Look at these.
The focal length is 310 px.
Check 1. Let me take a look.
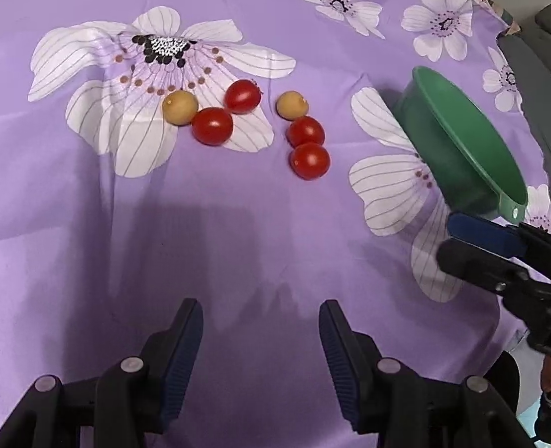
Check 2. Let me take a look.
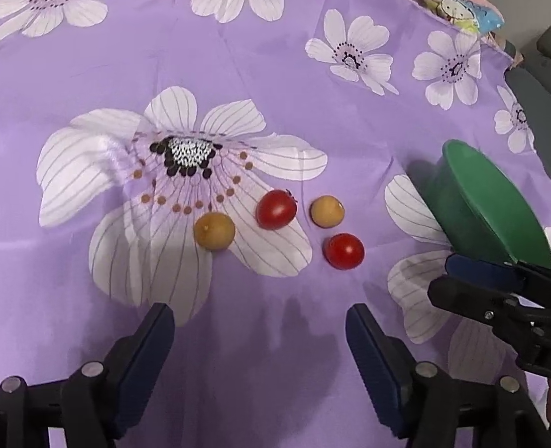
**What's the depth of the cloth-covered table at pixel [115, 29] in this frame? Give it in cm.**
33.3 cm

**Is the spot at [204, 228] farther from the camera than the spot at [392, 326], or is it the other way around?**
The spot at [392, 326]

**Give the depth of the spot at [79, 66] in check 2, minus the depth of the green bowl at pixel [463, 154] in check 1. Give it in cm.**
3.7 cm

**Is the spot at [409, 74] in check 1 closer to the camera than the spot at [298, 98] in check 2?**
No

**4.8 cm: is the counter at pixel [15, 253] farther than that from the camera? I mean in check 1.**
Yes

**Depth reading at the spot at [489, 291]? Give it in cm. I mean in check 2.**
13.0 cm

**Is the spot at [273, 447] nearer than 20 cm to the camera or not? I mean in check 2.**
Yes

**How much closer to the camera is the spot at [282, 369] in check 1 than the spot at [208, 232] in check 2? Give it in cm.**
3.6 cm

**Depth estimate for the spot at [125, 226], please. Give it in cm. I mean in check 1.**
15.0 cm

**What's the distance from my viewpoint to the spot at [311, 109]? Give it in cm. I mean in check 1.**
27.1 cm

